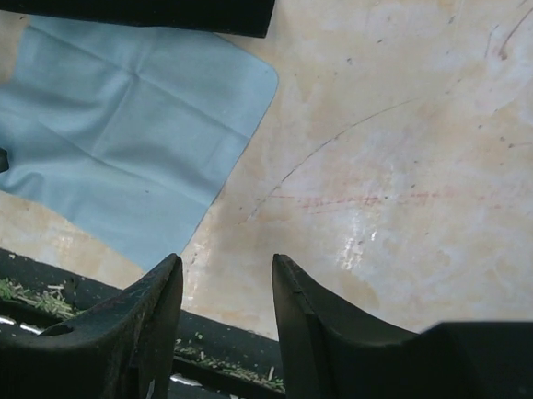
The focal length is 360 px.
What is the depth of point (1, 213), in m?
0.21
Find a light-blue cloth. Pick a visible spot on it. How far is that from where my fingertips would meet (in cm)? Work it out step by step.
Where the fingertips would meet: at (229, 260), depth ≈ 14.9 cm
Light-blue cloth: at (124, 125), depth ≈ 19.6 cm
Ahead = object depth − fingertip depth = 19.6 − 14.9 = 4.7 cm
Right of the fingertips ≈ -5.8 cm
Down from the fingertips ≈ -6.7 cm
Total distance = √(ahead² + right² + down²) = √(4.7² + (-5.8)² + (-6.7)²) = 10.0 cm
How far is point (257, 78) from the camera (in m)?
0.19
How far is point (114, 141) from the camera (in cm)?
19.8
